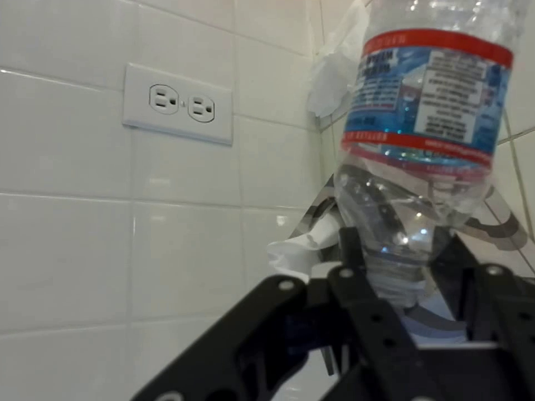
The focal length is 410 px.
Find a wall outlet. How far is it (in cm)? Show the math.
Position in the image: (175, 104)
Opposite edges: (124, 93), (232, 114)
Apparent size = √((232 - 124)² + (114 - 93)²) = 110 px
Actual size ≈ 11.0 cm
Distance = focal length · actual size / apparent size = 410 · 11.0 / 110 = 41.0 cm
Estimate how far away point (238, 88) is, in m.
0.48
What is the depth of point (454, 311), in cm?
14.3
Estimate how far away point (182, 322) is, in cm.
36.8
